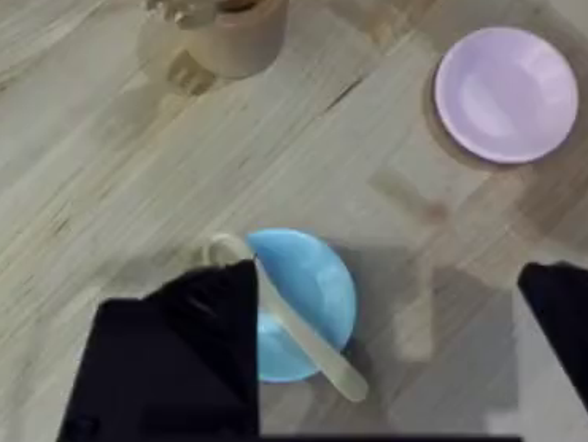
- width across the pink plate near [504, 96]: 8.0 cm.
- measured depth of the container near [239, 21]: 27.6 cm.
